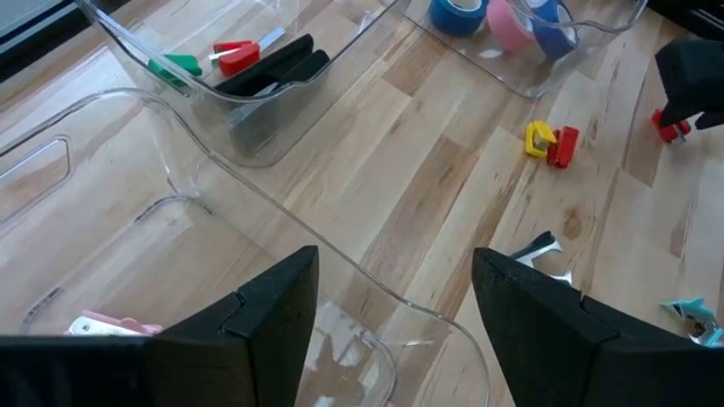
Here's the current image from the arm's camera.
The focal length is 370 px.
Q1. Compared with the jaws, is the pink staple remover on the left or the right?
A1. left

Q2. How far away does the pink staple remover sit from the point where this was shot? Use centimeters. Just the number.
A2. 23.5

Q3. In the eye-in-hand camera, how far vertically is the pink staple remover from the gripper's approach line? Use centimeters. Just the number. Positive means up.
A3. -9.6

